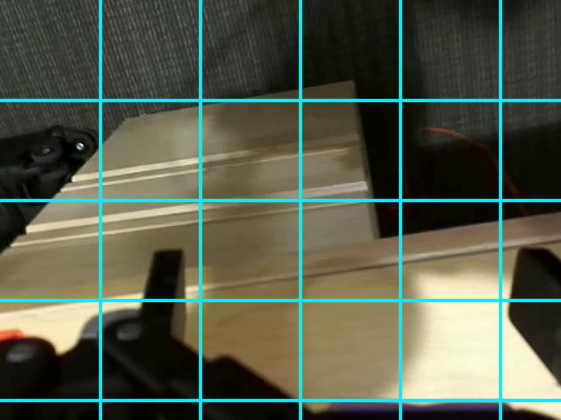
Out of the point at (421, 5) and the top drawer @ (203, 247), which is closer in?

The top drawer @ (203, 247)

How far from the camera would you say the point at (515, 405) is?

0.373 m

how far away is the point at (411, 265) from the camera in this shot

0.331 m

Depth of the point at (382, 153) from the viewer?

1.116 m

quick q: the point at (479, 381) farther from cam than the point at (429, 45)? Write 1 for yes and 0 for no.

0

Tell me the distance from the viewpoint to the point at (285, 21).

1.021 m

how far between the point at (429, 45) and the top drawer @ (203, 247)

0.683 m

